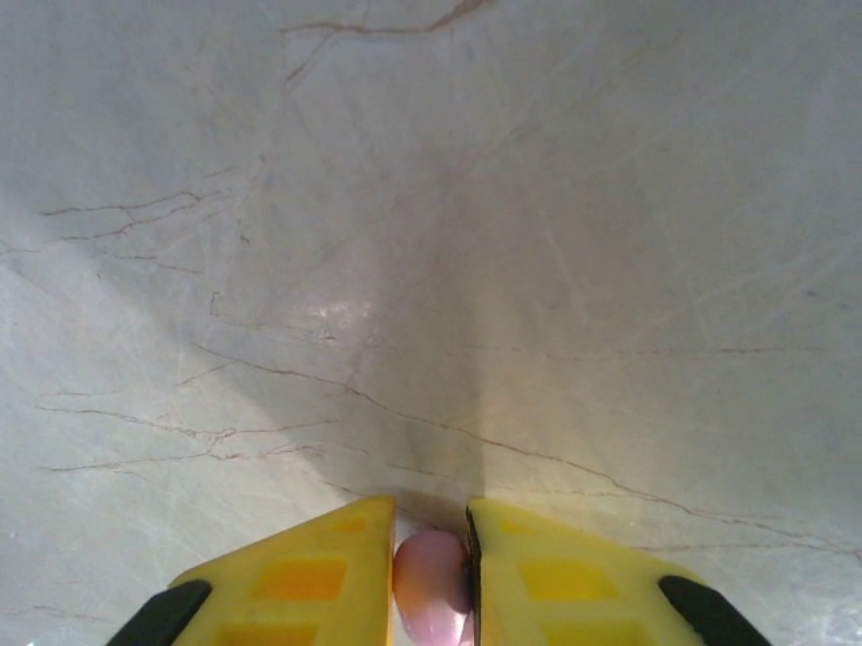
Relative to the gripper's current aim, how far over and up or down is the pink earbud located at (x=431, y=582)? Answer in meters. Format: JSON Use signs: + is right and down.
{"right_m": 0.000, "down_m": 0.004}
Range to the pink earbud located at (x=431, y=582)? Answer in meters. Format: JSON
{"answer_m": 0.087}
